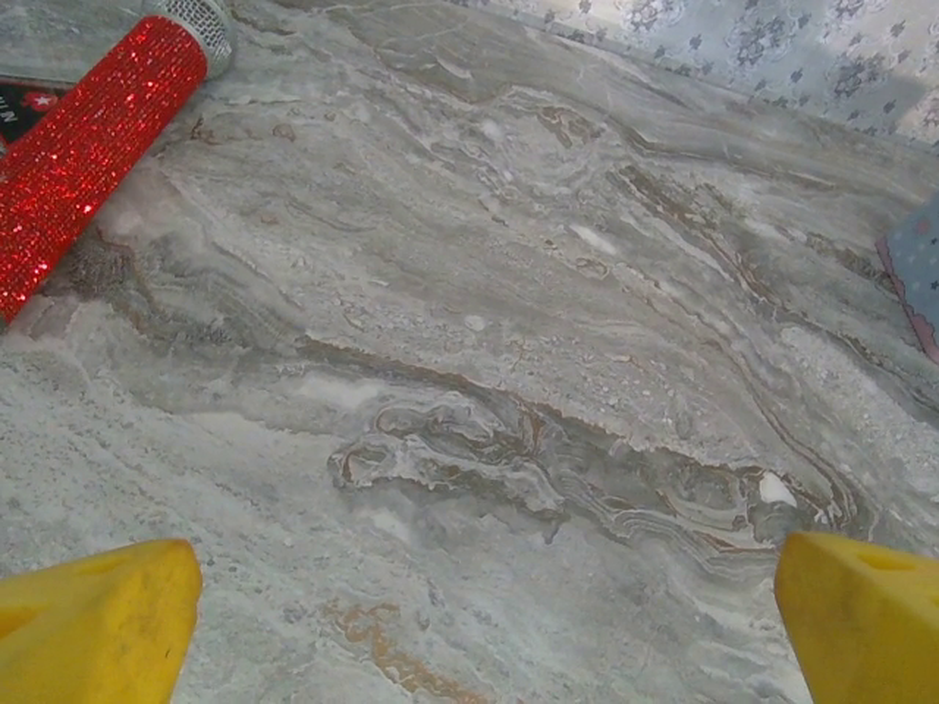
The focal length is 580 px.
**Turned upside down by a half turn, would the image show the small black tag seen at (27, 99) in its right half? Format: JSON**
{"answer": "yes"}

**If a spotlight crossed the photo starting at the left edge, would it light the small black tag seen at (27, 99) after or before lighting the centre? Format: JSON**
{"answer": "before"}

